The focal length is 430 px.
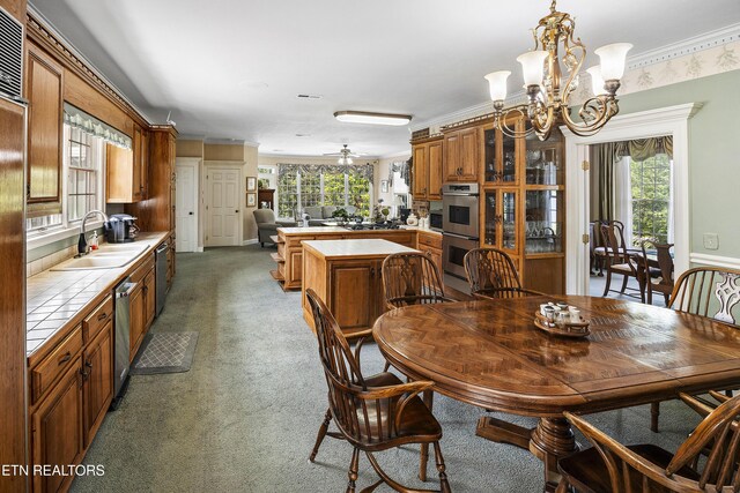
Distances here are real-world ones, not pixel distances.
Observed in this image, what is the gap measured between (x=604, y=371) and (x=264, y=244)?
32.3 ft

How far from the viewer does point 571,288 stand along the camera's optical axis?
4426 millimetres

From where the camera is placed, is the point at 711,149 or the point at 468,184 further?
the point at 468,184

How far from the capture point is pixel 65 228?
11.6 feet

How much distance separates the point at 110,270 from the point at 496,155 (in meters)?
3.74

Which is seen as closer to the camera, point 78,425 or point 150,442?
point 78,425

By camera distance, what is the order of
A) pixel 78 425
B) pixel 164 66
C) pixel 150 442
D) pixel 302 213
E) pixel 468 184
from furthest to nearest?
pixel 302 213 → pixel 468 184 → pixel 164 66 → pixel 150 442 → pixel 78 425

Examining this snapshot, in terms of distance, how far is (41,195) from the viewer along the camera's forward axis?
2.38m

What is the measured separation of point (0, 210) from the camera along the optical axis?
1239mm

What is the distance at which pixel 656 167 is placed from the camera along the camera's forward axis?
24.0 feet

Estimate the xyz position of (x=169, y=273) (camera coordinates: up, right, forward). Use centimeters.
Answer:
(-37, -279, 595)

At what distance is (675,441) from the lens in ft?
7.68

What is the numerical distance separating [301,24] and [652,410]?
340 cm

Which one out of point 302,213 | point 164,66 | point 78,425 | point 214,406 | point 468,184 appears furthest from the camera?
point 302,213

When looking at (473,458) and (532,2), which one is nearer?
(473,458)

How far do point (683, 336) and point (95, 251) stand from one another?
174 inches

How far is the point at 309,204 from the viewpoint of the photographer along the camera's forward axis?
43.5 ft

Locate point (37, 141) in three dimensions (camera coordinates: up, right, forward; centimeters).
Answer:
(58, -182, 234)

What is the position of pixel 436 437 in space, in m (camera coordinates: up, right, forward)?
(-0.73, 0.25, 1.63)

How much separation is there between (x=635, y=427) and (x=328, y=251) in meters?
2.63

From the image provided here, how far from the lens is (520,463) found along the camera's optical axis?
2.11m

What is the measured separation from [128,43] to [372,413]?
356 centimetres

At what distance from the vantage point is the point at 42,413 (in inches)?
60.1
